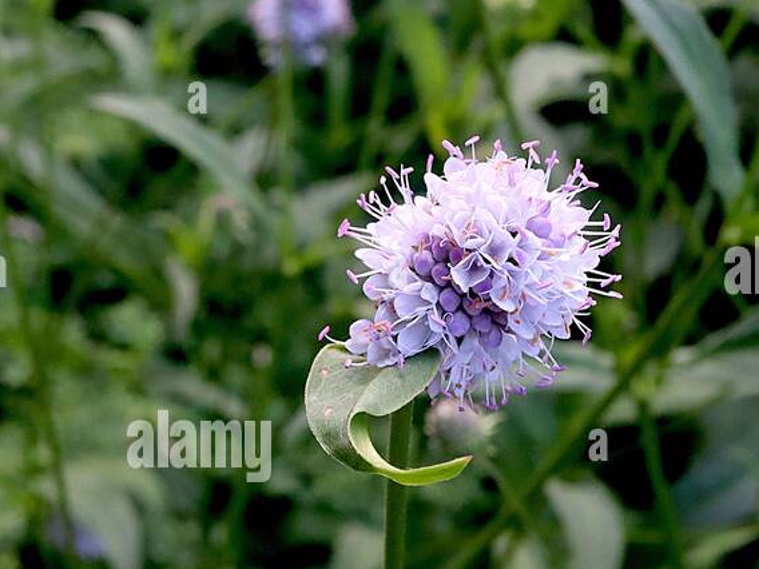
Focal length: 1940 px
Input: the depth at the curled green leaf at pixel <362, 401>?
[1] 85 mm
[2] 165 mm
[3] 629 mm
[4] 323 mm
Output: 2
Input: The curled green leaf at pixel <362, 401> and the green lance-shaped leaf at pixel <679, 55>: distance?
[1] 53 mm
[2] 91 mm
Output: 2
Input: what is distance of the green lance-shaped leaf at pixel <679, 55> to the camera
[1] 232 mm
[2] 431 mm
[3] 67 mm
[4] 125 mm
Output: 1
